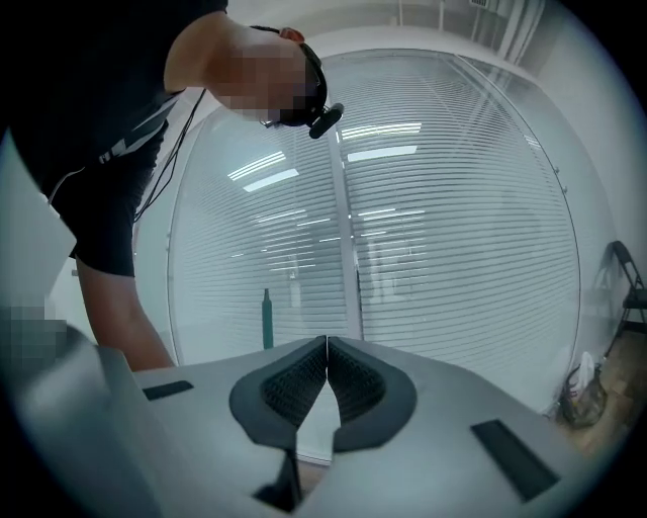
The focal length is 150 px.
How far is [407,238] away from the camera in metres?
0.392

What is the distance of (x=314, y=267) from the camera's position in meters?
0.455

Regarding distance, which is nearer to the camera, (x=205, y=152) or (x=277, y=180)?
(x=277, y=180)

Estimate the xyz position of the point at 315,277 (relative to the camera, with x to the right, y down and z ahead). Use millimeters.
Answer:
(-28, 54, 451)

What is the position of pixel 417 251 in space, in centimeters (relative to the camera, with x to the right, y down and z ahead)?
(25.1, -2.3, 38.2)

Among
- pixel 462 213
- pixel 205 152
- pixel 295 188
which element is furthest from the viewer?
pixel 205 152

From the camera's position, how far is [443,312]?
34.6cm

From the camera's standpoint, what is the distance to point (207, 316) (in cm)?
55.1

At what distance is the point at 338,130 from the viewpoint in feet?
1.583

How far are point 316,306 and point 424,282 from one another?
0.310 metres

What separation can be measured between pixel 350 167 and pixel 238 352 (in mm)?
794

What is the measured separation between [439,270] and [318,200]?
413mm

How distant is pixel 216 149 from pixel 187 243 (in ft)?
1.859

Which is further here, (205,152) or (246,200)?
(205,152)

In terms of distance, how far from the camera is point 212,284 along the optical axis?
55.5cm

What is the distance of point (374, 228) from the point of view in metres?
0.419

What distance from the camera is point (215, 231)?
0.578 m
